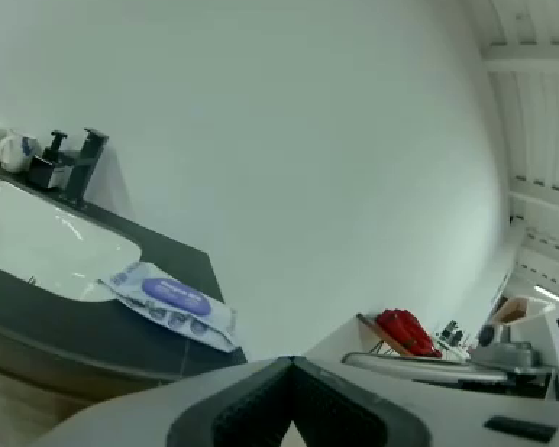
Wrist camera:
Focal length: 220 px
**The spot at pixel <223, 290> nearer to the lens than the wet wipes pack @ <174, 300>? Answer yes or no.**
No

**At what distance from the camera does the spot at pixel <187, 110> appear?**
Depth: 53.8 centimeters.

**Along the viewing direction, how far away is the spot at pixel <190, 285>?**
The spot at pixel <190, 285> sits about 42.2 centimeters away.

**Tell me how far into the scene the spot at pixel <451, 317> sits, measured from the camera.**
209.2 centimeters or so.

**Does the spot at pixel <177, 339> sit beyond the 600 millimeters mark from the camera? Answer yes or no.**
No

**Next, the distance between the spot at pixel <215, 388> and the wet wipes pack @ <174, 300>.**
Around 26.0 centimeters.

